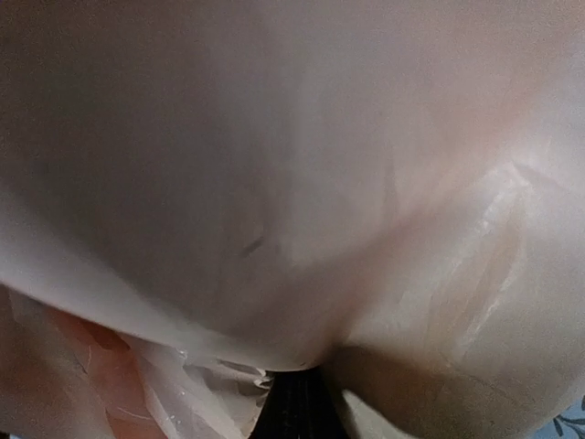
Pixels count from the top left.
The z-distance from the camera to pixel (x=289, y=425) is 6.0 centimeters.
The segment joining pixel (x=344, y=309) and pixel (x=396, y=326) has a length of 1.3 centimeters.
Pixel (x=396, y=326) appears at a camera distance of 6.5 centimeters.
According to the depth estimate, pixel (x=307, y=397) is 7.0 centimeters from the camera.
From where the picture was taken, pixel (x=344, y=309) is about 7.3 centimeters away.
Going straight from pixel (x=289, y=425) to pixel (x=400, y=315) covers 3.6 centimeters.
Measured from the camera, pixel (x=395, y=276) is 6.4 centimeters away.
